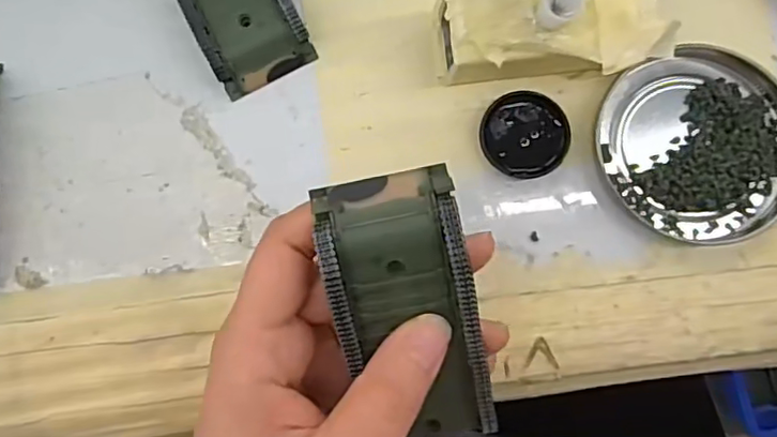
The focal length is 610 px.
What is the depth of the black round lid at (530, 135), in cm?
25.8
